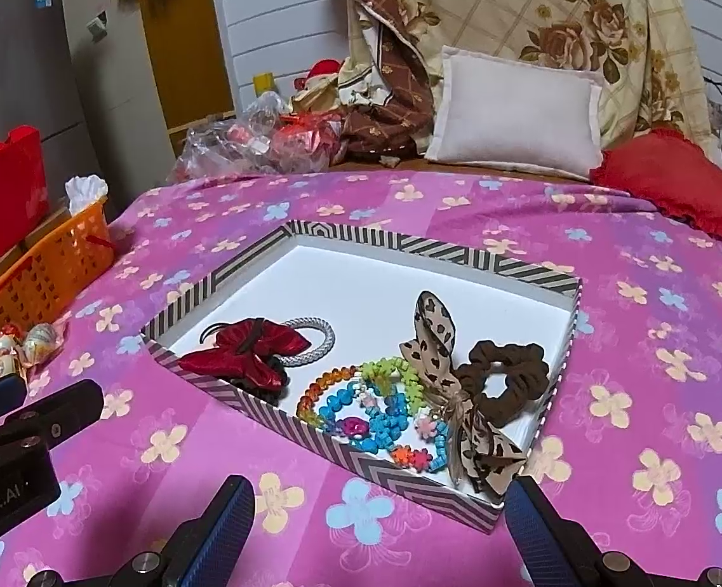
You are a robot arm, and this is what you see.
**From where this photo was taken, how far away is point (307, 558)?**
~174 millimeters

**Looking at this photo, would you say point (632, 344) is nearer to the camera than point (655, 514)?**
no

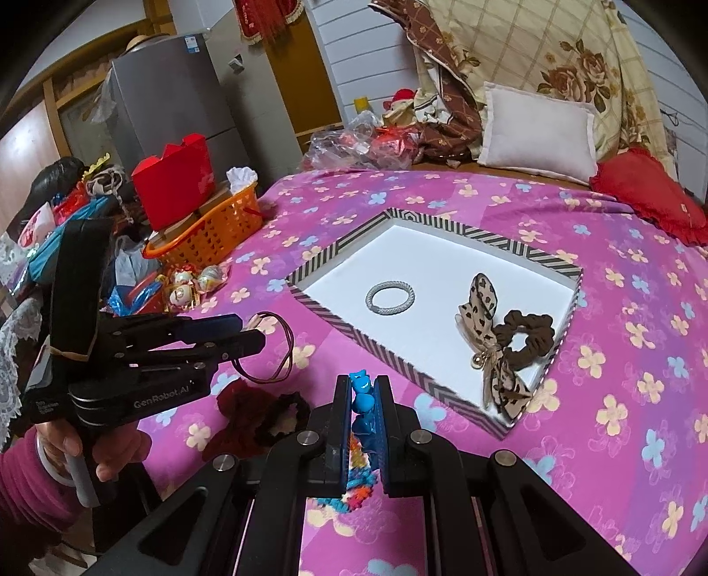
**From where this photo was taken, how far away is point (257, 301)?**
~416 millimeters

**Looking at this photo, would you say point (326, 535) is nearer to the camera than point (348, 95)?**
yes

